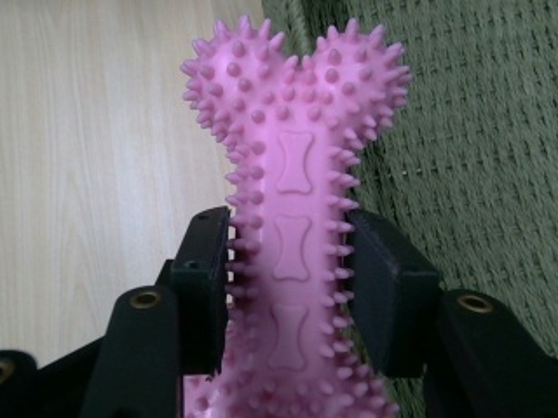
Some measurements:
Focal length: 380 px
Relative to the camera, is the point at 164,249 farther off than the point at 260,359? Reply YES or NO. YES
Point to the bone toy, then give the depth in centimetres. 293,235, 7.8 cm
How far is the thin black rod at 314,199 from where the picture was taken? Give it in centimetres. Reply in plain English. I can't tell, because I don't see any thin black rod.
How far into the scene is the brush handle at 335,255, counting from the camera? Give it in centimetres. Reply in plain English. I don't see any brush handle in this image.
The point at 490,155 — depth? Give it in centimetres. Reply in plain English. The range from the camera to the point at 490,155 is 27.0 cm.
